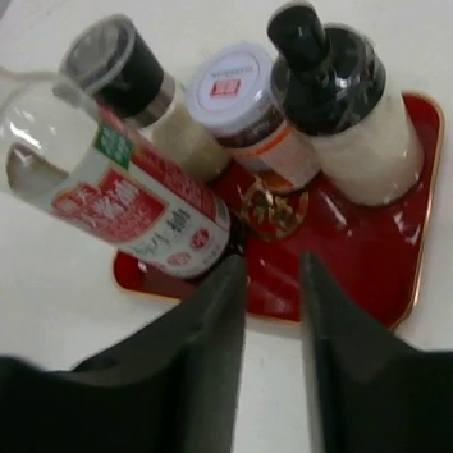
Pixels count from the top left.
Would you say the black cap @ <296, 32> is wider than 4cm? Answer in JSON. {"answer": false}
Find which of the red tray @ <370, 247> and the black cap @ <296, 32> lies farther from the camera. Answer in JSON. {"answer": "red tray"}
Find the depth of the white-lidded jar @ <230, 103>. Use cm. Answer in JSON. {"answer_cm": 29.7}
